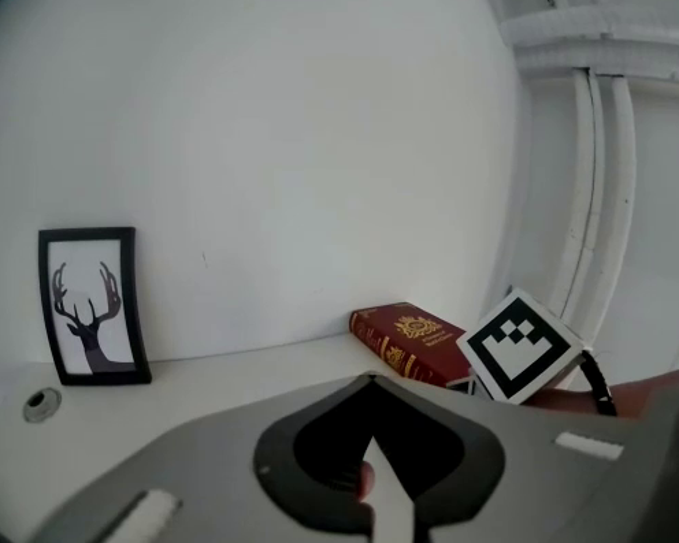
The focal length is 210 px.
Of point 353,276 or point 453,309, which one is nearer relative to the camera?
point 353,276

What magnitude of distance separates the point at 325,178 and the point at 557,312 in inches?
43.95

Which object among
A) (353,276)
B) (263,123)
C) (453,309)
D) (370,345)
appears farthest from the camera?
(453,309)

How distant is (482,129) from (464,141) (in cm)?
14.5

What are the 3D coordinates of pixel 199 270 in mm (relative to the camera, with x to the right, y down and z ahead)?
(-199, -3, 272)

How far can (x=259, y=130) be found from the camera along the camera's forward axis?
0.861 ft

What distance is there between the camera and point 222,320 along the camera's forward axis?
0.30 meters

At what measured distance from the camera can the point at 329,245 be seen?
36.6 centimetres

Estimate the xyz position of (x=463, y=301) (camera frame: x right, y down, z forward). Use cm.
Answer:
(47.6, 11.7, 70.5)

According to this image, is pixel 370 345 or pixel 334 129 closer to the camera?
pixel 334 129

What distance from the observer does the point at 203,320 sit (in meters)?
0.29

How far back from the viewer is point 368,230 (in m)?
0.40

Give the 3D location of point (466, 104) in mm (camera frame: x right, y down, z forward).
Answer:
(353, -501, 441)

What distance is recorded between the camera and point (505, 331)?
0.360 ft

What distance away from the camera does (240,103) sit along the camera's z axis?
9.35 inches

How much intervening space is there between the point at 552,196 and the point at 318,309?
1273mm

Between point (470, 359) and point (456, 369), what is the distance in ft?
0.55

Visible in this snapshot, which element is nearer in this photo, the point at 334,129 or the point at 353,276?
the point at 334,129

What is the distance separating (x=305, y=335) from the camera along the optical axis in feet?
1.27

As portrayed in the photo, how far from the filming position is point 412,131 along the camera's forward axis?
385 mm

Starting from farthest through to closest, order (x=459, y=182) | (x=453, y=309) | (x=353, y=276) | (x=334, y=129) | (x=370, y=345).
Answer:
(x=453, y=309)
(x=459, y=182)
(x=353, y=276)
(x=370, y=345)
(x=334, y=129)

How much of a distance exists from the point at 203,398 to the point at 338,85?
514mm

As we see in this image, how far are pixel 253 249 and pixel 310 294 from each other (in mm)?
125
